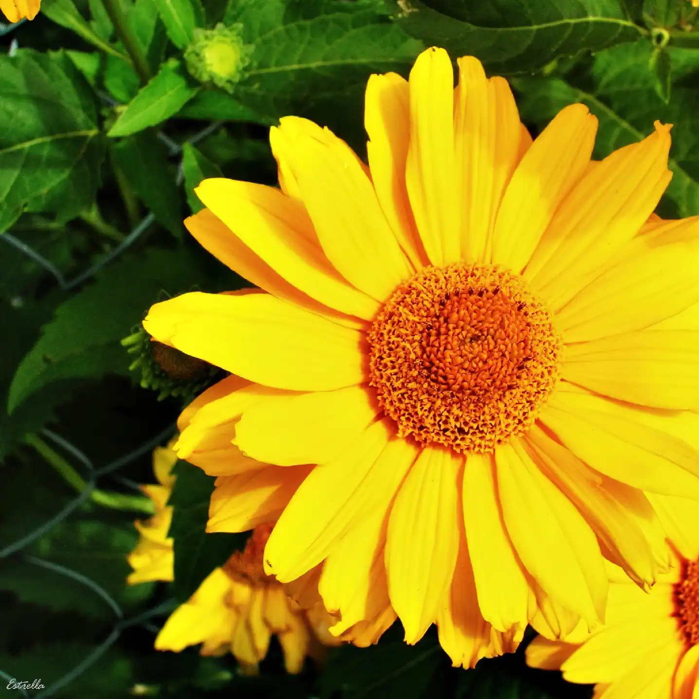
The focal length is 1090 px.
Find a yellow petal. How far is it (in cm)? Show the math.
Location: (260, 340)
Opposite edges: (149, 314), (362, 365)
Size in the image = √((362 - 149)² + (365 - 314)²) = 219 px
Actual size ≈ 2.4 cm
Depth = focal length · actual size / size in the image = 1090 · 2.4 / 219 = 11.9 cm
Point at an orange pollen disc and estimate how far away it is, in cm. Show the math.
Location: (462, 357)
Opposite edges: (371, 370), (560, 342)
Size in the image = √((560 - 371)² + (370 - 342)²) = 191 px
Actual size ≈ 2.3 cm
Depth = focal length · actual size / size in the image = 1090 · 2.3 / 191 = 13.1 cm
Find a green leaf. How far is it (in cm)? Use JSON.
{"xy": [696, 167], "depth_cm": 14.4}
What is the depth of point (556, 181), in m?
0.130
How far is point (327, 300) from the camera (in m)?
0.127
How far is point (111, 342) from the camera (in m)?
0.142
